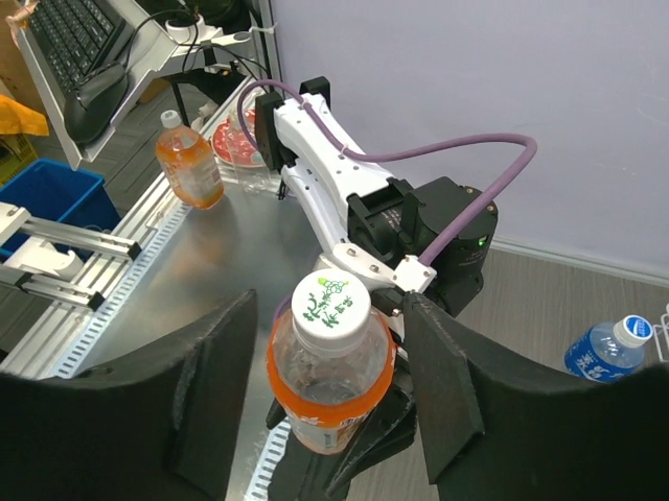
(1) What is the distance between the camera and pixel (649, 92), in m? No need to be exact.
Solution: 0.55
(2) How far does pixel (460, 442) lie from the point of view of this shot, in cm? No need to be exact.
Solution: 8
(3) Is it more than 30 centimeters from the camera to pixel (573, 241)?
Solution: Yes
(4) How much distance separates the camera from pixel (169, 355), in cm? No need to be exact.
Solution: 8
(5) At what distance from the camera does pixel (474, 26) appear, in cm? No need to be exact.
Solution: 56
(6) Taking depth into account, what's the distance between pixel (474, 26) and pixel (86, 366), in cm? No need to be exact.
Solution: 78
